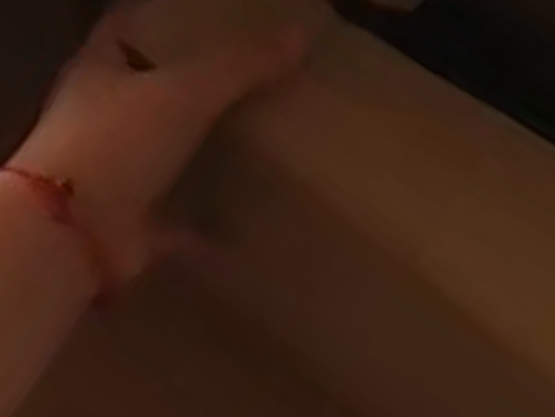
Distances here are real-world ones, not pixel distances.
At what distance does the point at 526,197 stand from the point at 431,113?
4.8 centimetres

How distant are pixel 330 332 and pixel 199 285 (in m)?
0.061

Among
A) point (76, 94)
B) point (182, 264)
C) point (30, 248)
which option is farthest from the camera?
point (182, 264)

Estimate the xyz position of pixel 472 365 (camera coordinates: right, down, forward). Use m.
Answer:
(0.085, 0.069, 0.593)

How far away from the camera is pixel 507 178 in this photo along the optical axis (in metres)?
0.455

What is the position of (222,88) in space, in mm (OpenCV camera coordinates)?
(-18, -40, 460)

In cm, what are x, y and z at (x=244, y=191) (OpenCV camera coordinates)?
(-1.4, -0.7, 58.8)

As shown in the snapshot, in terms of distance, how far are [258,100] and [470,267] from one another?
9.4 centimetres

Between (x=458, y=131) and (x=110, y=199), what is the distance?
123mm

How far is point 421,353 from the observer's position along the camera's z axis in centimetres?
59.7

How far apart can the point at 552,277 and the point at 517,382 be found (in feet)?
0.571

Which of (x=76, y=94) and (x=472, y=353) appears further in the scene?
(x=472, y=353)

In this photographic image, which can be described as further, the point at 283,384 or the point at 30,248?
the point at 283,384

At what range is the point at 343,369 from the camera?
0.599 metres

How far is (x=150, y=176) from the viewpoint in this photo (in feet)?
1.447

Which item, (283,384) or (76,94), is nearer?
(76,94)

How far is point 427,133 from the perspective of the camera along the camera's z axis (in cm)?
46.5

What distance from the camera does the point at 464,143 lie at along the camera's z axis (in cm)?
46.5

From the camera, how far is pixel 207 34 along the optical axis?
18.59 inches

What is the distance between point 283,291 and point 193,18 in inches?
6.27

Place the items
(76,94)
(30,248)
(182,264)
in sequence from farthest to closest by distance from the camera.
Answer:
(182,264)
(76,94)
(30,248)

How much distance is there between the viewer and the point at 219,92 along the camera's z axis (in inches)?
18.08

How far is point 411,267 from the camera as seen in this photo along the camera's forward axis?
42.1 centimetres
